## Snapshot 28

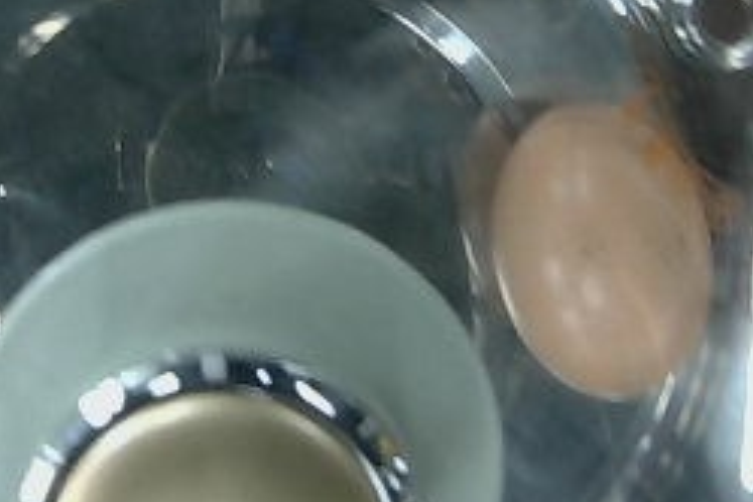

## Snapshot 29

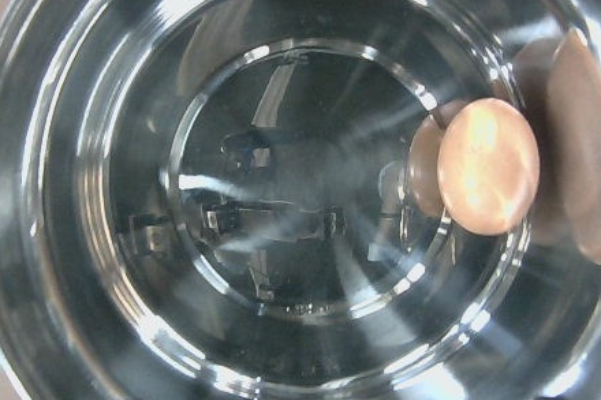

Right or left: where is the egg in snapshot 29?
Right
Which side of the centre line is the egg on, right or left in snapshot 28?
Right
